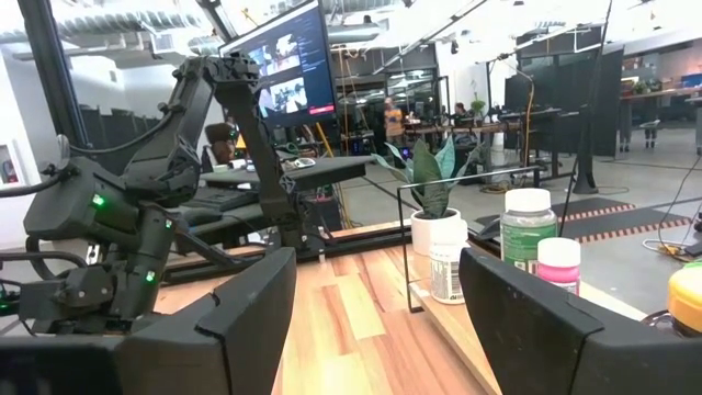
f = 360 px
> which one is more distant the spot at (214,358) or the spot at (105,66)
The spot at (105,66)
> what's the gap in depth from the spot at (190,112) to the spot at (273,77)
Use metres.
About 0.8 m
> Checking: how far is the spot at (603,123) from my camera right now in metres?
About 3.6 m
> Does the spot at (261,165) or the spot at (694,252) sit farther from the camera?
The spot at (694,252)
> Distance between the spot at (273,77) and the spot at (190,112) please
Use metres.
About 0.9 m
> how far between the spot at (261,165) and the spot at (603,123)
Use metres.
About 4.1 m
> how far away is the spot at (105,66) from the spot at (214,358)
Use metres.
About 5.2 m
